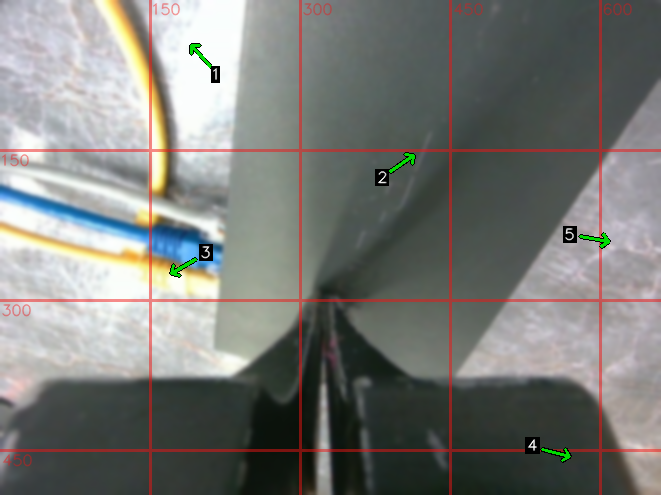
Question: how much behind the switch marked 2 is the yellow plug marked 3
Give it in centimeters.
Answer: Roughly 5.0 cm.

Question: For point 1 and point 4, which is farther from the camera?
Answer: Point 1 is more distant.

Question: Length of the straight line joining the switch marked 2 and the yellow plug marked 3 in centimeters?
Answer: Around 10.8 cm, point to point.

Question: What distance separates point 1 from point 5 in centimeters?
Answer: That's roughly 15.9 cm.

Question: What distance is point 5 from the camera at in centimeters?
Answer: Its depth is about 14.4 cm.

